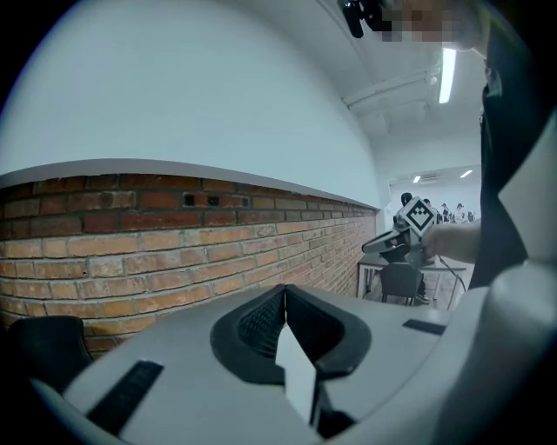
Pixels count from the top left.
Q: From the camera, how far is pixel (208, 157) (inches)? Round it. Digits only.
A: 10
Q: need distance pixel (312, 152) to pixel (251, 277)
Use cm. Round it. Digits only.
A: 60
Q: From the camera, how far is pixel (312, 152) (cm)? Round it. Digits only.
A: 55
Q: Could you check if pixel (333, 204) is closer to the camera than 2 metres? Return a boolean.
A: true
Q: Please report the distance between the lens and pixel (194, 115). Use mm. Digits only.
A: 230
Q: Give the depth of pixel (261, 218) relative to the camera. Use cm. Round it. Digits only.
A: 53
